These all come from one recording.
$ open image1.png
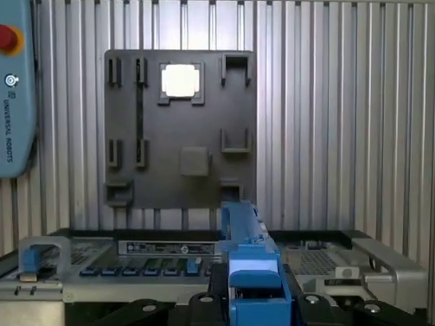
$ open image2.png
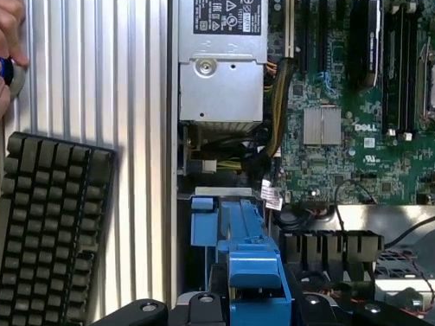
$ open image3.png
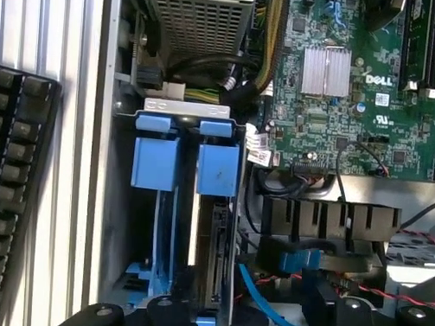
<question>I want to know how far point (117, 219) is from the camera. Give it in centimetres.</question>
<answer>~19.4 centimeters</answer>
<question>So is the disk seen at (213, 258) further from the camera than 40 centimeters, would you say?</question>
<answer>No</answer>
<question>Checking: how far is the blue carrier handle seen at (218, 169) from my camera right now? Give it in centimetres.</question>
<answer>~18.0 centimeters</answer>
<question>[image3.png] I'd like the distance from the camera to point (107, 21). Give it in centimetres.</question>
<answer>~16.4 centimeters</answer>
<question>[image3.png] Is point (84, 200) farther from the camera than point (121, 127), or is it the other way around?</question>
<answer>Point (84, 200)</answer>
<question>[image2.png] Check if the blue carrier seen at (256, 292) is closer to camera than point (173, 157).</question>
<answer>Yes</answer>
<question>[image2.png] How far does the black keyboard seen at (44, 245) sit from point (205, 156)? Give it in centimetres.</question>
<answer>~22.4 centimeters</answer>
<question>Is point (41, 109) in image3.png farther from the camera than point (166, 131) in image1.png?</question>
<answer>No</answer>
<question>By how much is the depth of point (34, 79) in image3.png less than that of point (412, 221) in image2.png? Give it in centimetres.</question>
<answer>11.9 centimeters</answer>
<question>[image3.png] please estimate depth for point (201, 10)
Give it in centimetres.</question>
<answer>~18.5 centimeters</answer>
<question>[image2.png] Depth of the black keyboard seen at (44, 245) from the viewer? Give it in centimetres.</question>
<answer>~39.7 centimeters</answer>
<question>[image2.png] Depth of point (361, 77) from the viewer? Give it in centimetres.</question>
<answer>~34.9 centimeters</answer>
